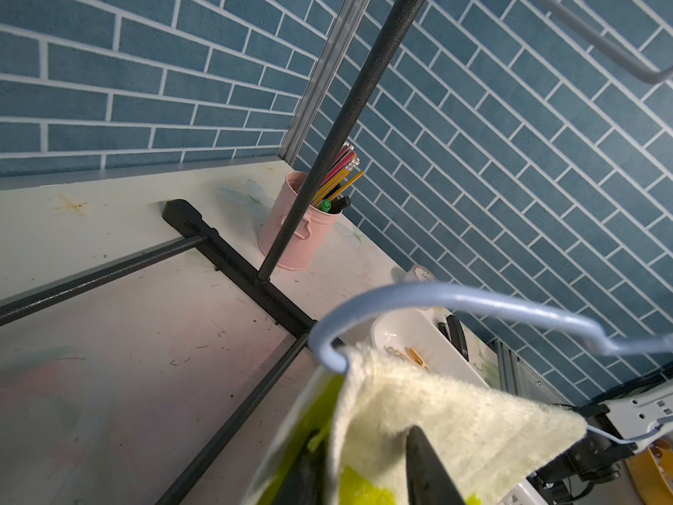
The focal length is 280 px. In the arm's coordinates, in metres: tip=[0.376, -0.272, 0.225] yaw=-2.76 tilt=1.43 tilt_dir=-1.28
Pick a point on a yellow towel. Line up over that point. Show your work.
Yellow towel: pixel (451, 419)
Going straight down, the gripper lands at: (366, 430)
Offset right in the image ~ 0.025 m
Offset up in the image ~ 0.004 m
Image right, in the arm's axes = (cos(yaw), sin(yaw)) = (cos(-2.76), sin(-2.76)) = (-0.928, -0.372)
Image up, in the arm's axes = (-sin(yaw), cos(yaw)) = (0.372, -0.928)
Move = offset right * image right + offset up * image up = 0.025 * (-0.928, -0.372) + 0.004 * (0.372, -0.928) = (-0.022, -0.013) m
Goal = tip + move = (0.376, -0.272) + (-0.022, -0.013) = (0.354, -0.285) m
Distance to move = sqrt((-0.022)**2 + (-0.013)**2) = 0.026 m
Lined up already (within 0.02 m)? 0.026 >= 0.02, so no
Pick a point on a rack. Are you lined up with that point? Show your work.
Rack: pixel (356, 100)
Going straight down, the gripper lands at: (366, 430)
Offset right in the image ~ -0.040 m
Offset up in the image ~ 0.254 m
Image right, in the arm's axes = (cos(yaw), sin(yaw)) = (cos(-2.76), sin(-2.76)) = (-0.928, -0.372)
Image up, in the arm's axes = (-sin(yaw), cos(yaw)) = (0.372, -0.928)
Move = offset right * image right + offset up * image up = -0.040 * (-0.928, -0.372) + 0.254 * (0.372, -0.928) = (0.132, -0.221) m
Goal = tip + move = (0.376, -0.272) + (0.132, -0.221) = (0.508, -0.493) m
Distance to move = sqrt(0.132**2 + (-0.221)**2) = 0.257 m
Lined up (within 0.02 m)? 0.257 >= 0.02, so no
